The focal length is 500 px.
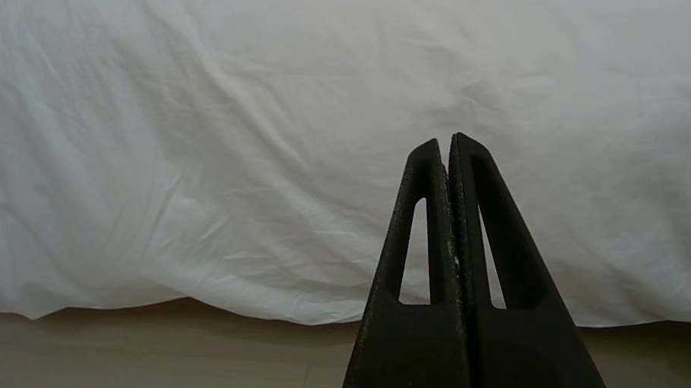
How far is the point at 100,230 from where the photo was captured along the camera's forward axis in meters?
0.648

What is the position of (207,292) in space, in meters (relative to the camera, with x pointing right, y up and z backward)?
(-0.174, -0.125, -0.672)

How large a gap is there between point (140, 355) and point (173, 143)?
45.4cm

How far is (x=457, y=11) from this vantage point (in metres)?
0.511

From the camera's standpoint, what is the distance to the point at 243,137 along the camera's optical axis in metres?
0.567

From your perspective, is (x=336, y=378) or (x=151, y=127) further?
(x=336, y=378)

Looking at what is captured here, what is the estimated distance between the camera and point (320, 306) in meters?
0.686

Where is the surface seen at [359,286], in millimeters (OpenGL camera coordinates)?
(19, -115, -635)

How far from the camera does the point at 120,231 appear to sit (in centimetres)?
64.1

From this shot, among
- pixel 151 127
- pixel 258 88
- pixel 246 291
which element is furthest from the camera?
pixel 246 291

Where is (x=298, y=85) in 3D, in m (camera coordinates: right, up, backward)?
(-0.048, 0.116, -0.538)

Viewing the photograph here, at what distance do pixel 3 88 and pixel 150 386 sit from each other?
1.604 ft

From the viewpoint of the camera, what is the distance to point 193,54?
54.9 cm

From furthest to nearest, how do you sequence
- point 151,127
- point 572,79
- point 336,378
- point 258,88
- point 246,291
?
point 336,378 > point 246,291 > point 151,127 > point 258,88 > point 572,79

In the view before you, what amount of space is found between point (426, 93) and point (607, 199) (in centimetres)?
22.3

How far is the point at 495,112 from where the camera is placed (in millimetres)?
499

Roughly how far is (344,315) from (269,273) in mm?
119

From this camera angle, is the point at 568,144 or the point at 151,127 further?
the point at 151,127

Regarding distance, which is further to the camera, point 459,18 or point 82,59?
point 82,59

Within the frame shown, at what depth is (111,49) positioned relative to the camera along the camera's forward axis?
1.886 feet

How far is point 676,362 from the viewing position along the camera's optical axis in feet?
2.517

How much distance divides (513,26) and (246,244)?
0.404 metres

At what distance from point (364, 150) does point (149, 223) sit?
0.930 ft
